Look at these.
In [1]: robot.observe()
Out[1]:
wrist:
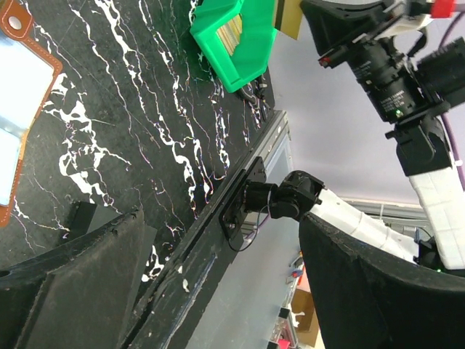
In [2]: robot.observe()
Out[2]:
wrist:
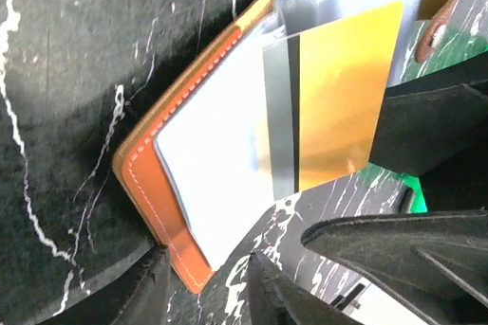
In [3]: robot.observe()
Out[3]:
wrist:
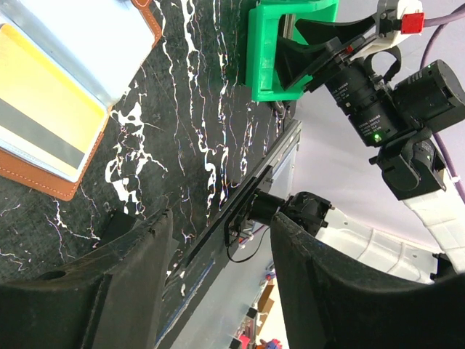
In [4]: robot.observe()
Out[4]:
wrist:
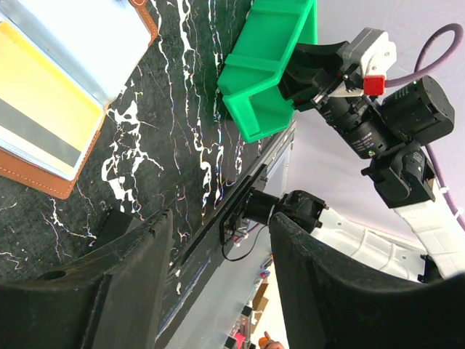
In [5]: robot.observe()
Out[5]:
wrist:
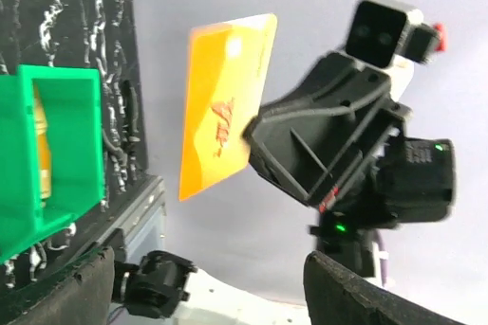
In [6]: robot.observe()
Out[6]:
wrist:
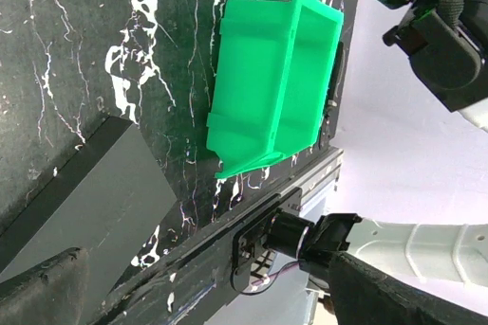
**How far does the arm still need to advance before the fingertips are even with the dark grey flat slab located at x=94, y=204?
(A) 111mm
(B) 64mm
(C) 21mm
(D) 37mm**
(A) 111mm

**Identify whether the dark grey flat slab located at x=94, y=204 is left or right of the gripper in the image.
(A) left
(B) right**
(A) left

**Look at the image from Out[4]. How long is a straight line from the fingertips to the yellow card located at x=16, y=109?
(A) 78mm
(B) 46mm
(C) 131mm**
(C) 131mm

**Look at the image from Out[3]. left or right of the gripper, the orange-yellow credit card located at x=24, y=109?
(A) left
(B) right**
(A) left

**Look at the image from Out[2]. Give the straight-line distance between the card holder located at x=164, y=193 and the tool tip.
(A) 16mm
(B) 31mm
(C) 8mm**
(B) 31mm

